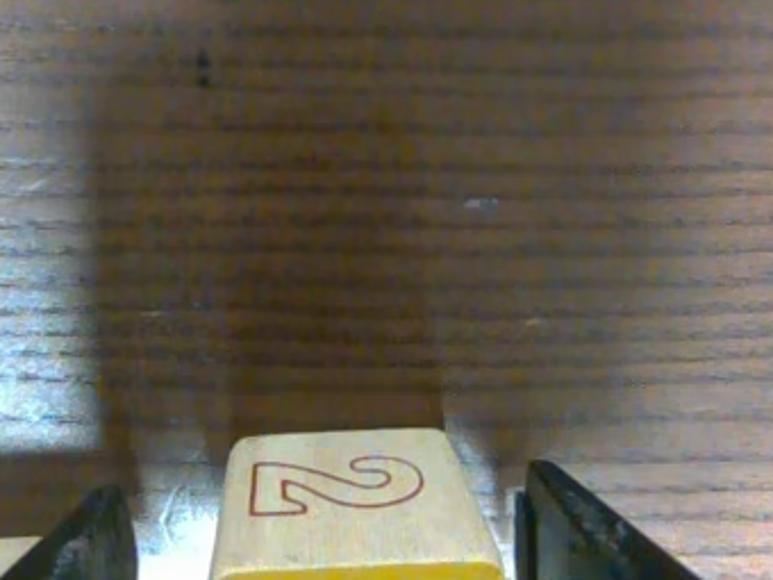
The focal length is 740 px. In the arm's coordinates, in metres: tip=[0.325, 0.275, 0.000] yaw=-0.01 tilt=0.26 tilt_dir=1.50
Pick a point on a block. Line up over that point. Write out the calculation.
Block: at (358, 560)
Spot straight below the gripper: (307, 543)
Offset right in the image ≈ 0.005 m
Offset up in the image ≈ 0.009 m, ignoring height (the point only appears below the landing spot because of the viewpoint)
Image right, in the arm's axes = (cos(yaw), sin(yaw)) = (cos(-0.01), sin(-0.01)) = (1.000, -0.010)
Image up, in the arm's axes = (-sin(yaw), cos(yaw)) = (0.010, 1.000)
Move = offset right × image right + offset up × image up = 0.005 × (1.000, -0.010) + 0.009 × (0.010, 1.000) = (0.005, 0.009) m
Goal = tip + move = (0.325, 0.275) + (0.005, 0.009) = (0.330, 0.284) m
Distance to move = √(0.005² + 0.009²) = 0.010 m
Lined up already (within 0.02 m)? 0.010 < 0.02, so yes
